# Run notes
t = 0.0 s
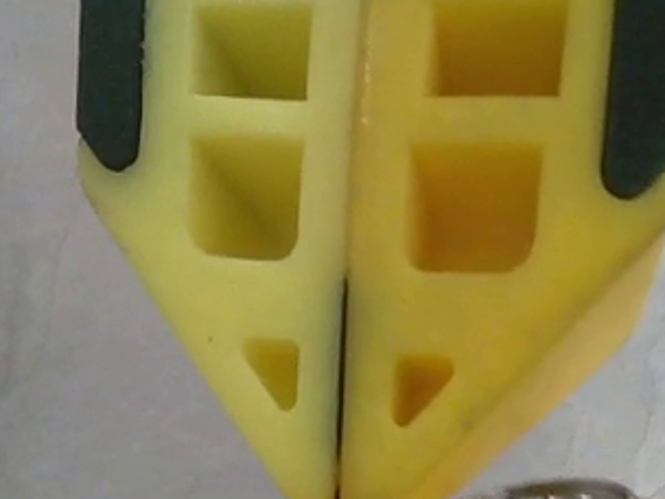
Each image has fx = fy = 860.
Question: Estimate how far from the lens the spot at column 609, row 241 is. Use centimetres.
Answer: 6.4 cm

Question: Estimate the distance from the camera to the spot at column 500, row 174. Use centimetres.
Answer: 6.8 cm

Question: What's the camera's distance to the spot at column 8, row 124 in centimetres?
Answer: 46.6 cm

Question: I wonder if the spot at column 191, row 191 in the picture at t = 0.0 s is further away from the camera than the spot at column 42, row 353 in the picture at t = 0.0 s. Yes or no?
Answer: No

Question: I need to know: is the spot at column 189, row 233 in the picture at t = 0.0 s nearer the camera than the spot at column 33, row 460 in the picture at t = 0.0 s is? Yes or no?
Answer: Yes

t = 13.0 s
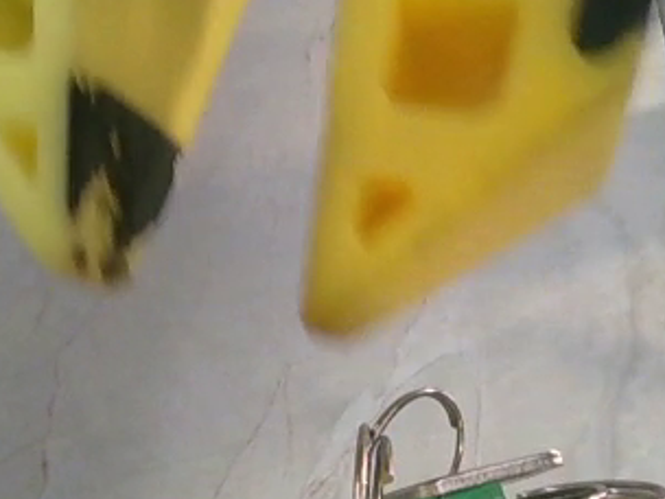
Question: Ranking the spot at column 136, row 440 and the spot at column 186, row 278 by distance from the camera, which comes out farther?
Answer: The spot at column 186, row 278

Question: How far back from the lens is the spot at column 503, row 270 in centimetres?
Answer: 33.8 cm

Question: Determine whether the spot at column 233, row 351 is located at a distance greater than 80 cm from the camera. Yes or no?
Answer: No

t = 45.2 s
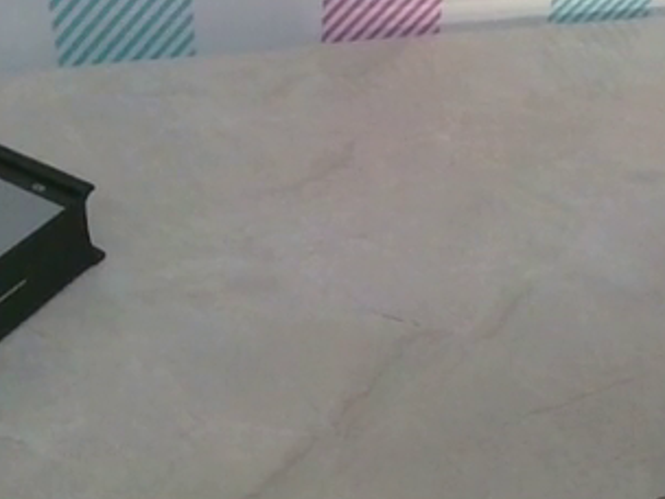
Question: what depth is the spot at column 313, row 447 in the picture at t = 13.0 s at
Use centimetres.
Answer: 29.0 cm

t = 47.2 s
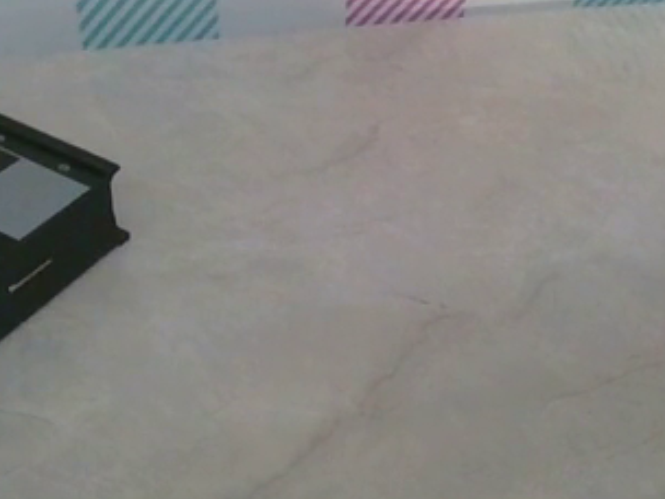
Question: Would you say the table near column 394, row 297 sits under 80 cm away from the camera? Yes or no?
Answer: Yes

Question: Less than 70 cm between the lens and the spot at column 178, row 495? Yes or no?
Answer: Yes

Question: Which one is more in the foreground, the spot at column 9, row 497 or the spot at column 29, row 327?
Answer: The spot at column 9, row 497

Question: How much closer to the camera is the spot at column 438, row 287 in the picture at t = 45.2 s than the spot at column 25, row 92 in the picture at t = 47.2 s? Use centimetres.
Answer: 9.5 cm

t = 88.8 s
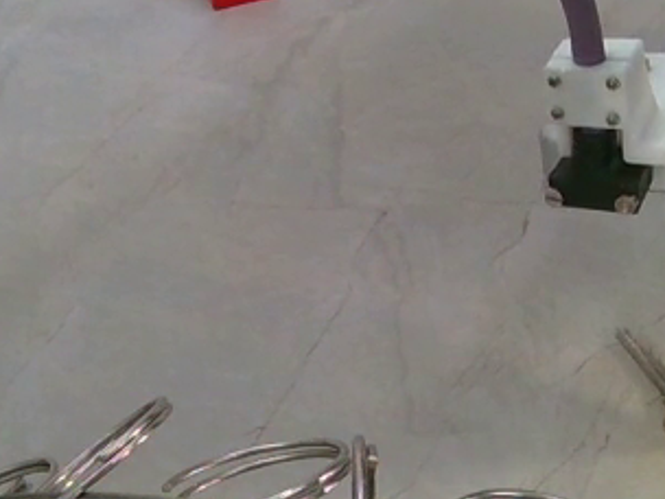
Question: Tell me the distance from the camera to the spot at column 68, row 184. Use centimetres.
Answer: 33.3 cm

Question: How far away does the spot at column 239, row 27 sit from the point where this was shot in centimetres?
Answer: 38.5 cm

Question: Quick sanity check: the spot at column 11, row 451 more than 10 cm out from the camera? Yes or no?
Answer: Yes

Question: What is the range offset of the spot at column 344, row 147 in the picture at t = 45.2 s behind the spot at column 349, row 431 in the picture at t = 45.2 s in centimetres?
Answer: 14.8 cm

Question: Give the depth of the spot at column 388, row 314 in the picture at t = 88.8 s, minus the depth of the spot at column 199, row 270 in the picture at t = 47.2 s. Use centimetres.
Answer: -8.9 cm

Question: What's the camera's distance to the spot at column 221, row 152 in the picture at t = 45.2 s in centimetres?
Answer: 47.6 cm

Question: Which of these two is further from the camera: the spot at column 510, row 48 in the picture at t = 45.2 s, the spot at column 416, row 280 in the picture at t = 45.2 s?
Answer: The spot at column 510, row 48 in the picture at t = 45.2 s

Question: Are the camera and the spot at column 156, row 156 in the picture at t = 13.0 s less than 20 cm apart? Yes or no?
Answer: Yes

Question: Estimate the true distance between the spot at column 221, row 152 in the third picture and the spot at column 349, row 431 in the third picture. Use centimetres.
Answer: 19.8 cm

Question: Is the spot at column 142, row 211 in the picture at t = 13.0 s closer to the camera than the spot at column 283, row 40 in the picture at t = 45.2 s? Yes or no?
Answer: Yes

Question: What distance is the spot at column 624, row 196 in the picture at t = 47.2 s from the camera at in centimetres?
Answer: 44.6 cm

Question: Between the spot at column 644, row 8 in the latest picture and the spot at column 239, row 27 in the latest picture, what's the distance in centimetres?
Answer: 18.8 cm

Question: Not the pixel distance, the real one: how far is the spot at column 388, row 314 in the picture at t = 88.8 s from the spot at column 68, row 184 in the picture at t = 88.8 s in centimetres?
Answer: 13.4 cm

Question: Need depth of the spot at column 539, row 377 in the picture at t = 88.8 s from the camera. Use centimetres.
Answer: 29.0 cm

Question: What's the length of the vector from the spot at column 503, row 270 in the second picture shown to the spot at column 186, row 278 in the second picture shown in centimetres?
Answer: 12.5 cm

